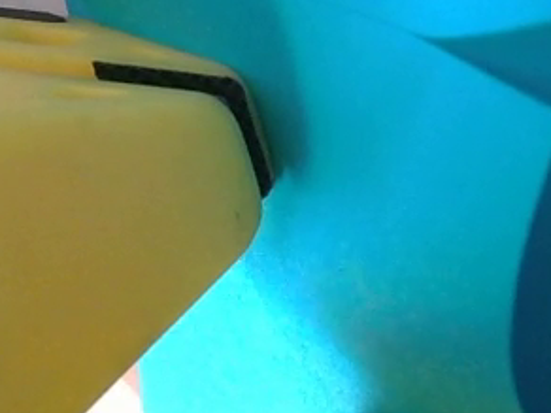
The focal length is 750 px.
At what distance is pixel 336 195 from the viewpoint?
0.259ft

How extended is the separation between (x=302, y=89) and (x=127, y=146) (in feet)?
0.068

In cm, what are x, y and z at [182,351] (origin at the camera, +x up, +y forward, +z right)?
(-2.4, 12.8, -1.5)

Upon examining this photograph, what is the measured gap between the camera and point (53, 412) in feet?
0.207

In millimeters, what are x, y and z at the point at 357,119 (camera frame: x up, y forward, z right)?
(8, 72, 8)

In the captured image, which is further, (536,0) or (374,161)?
(374,161)

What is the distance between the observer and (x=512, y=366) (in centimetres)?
6.8

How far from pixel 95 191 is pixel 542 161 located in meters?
0.037

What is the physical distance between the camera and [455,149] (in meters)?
0.064

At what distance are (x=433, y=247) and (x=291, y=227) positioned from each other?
2.2cm

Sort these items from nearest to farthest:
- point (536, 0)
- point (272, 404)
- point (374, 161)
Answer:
1. point (536, 0)
2. point (374, 161)
3. point (272, 404)

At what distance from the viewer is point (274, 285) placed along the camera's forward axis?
0.315 feet

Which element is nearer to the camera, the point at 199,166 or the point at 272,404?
the point at 199,166

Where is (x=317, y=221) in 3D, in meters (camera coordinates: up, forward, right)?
(-0.002, 0.084, 0.005)

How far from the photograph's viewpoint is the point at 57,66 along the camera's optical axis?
82mm

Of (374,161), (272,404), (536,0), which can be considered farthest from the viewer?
(272,404)

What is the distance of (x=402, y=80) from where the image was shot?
6.6cm

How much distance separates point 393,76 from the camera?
0.066 metres

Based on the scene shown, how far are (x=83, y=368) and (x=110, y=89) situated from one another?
0.025 meters

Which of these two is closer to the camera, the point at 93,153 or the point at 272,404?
the point at 93,153

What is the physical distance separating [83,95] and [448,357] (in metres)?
0.043

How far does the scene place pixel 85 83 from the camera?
2.77 inches
